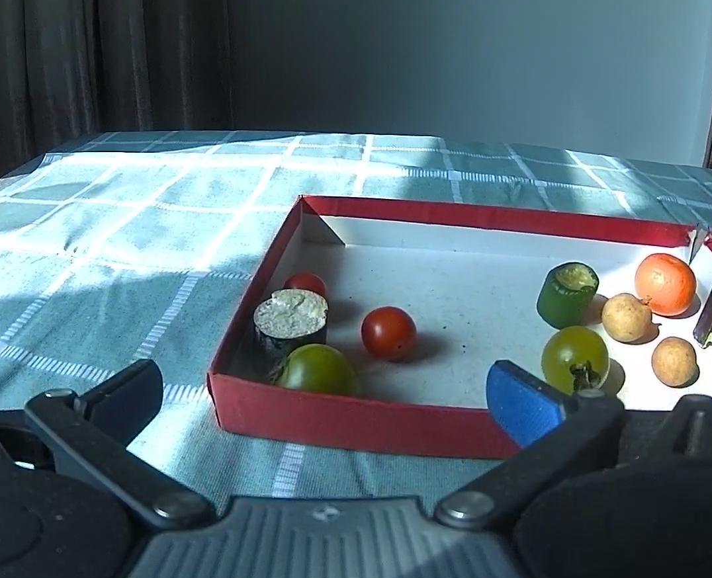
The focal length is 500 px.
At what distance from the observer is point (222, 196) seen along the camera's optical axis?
1.381 ft

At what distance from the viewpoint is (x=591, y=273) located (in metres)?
0.266

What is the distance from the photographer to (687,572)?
4.3cm

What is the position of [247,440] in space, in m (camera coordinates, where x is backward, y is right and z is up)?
(-0.198, -0.045, -0.065)

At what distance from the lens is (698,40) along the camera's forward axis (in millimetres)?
800

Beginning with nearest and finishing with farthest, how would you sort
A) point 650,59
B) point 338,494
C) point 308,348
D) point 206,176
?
point 338,494 < point 308,348 < point 206,176 < point 650,59

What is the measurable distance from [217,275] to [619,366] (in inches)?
9.75

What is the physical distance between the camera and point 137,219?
37.4 cm

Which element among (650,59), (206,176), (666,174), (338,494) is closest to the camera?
(338,494)

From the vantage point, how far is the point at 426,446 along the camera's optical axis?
0.189m

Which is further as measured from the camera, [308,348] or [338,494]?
[308,348]

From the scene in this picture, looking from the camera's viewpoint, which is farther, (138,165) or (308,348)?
(138,165)

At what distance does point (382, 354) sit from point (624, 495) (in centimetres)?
17.8

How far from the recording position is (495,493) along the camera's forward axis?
0.215ft

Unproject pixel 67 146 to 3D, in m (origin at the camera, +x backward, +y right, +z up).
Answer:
(-0.576, -0.397, 0.191)

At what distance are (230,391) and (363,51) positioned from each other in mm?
1111

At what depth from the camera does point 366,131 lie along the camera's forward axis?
1.210 meters

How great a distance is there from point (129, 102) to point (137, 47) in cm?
11.9

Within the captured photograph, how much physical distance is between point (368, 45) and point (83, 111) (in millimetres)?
683

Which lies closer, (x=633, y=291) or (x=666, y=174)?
(x=633, y=291)

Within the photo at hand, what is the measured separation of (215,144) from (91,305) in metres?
0.358

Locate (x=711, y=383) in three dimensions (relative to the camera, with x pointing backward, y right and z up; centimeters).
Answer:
(-22.6, 20.4, -5.9)

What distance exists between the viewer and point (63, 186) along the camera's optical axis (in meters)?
0.438
